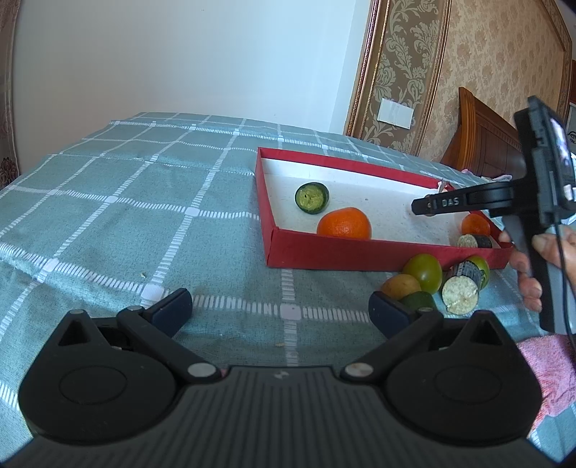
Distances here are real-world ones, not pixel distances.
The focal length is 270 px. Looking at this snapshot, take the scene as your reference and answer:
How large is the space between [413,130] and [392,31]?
16.55 inches

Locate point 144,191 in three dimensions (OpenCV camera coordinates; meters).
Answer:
(-0.145, -0.038, 0.258)

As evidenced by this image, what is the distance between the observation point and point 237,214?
254 millimetres

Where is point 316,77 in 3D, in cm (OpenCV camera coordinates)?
(12.4, -52.6, 83.4)

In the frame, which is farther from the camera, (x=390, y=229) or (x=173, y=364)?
(x=390, y=229)

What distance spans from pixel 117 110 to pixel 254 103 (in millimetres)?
464

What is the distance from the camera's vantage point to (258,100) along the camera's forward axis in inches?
32.62

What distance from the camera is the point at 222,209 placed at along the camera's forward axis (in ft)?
0.84

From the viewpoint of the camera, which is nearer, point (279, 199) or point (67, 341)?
point (67, 341)

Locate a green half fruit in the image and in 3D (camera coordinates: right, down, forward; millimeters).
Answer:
(311, 198), at (30, -29, 264)

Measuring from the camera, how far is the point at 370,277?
206mm

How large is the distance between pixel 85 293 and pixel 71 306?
14 mm

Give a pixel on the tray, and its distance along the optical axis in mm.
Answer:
[359,252], 195 mm

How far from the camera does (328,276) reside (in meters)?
0.20

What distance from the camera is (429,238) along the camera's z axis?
0.934 ft

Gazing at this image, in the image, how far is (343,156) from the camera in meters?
0.50

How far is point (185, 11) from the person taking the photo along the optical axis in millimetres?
587

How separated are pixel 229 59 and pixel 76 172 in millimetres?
656

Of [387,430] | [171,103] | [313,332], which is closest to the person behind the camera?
[387,430]
